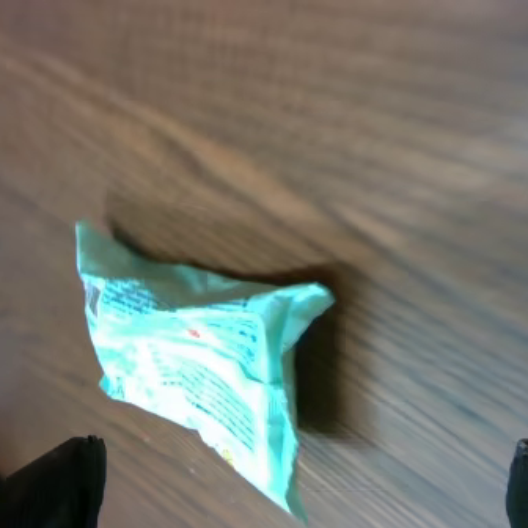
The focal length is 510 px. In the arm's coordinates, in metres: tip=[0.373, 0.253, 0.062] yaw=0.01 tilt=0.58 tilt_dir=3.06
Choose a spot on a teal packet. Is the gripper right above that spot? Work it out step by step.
Teal packet: pixel (194, 330)
Going straight down, the gripper lands at: (436, 325)
Error right in the image ≈ -0.073 m
Error up in the image ≈ -0.011 m
Image right, in the arm's axes = (cos(yaw), sin(yaw)) = (cos(0.01), sin(0.01)) = (1.000, 0.010)
Image up, in the arm's axes = (-sin(yaw), cos(yaw)) = (-0.010, 1.000)
Move = error right × image right + error up × image up = -0.073 × (1.000, 0.010) + (-0.011) × (-0.010, 1.000) = (-0.073, -0.012) m
Goal = tip + move = (0.373, 0.253) + (-0.073, -0.012) = (0.300, 0.241) m
Length of the move = √((-0.073)² + (-0.012)²) = 0.074 m
Lined up (within 0.02 m)? 0.074 ≥ 0.02, so no
